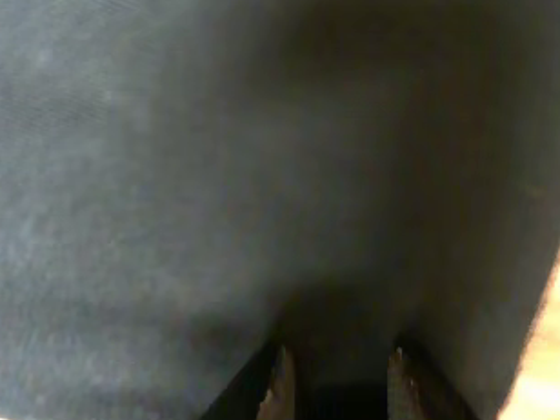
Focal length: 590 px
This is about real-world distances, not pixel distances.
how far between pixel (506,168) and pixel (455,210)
0.011 metres.
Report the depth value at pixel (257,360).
0.087 metres.
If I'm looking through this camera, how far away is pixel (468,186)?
0.095 metres.
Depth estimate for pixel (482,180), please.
0.095 metres.
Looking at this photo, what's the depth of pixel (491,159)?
0.094 metres.
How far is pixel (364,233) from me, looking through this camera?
0.097 metres.
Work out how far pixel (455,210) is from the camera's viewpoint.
0.096 metres.
